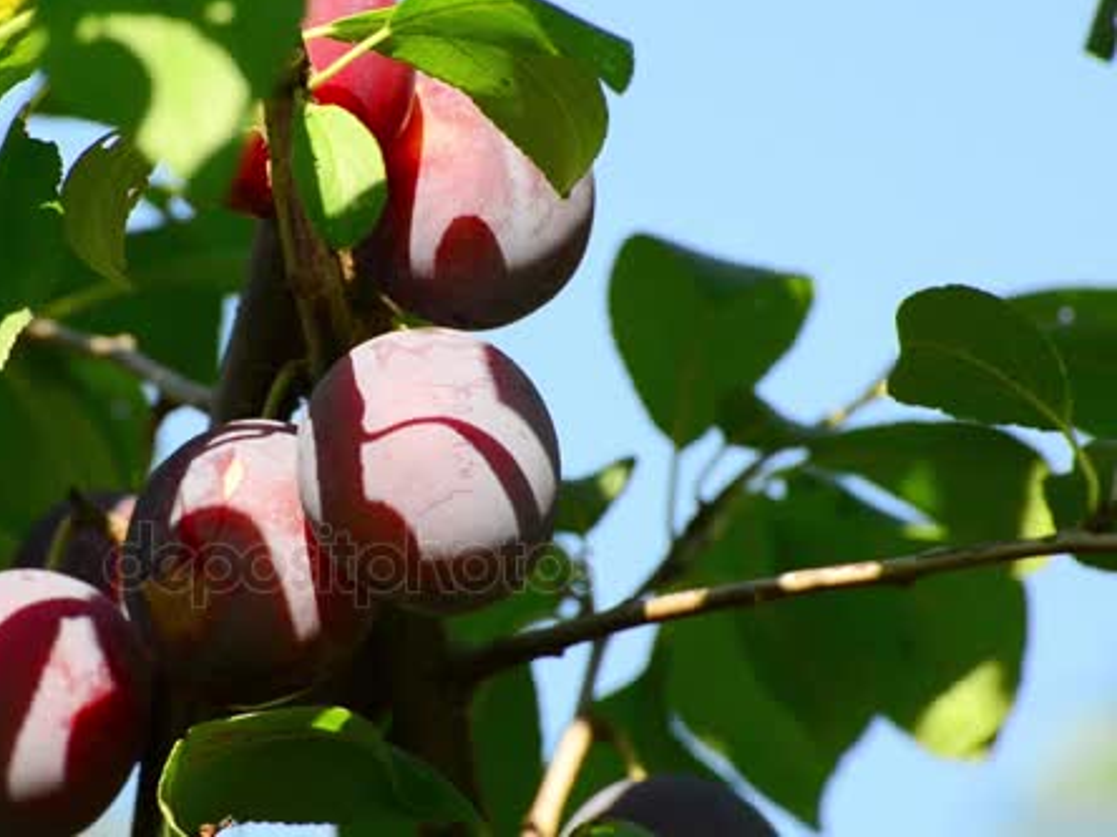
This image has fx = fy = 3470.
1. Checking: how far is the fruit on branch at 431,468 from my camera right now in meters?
The fruit on branch at 431,468 sits about 0.554 m away.
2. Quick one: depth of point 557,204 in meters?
0.582 m or so.
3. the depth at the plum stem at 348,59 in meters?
Maybe 0.534 m.
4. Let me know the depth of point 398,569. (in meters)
Close to 0.557 m.
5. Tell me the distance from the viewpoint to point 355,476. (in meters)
Point 355,476 sits about 0.552 m away.
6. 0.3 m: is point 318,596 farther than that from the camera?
yes
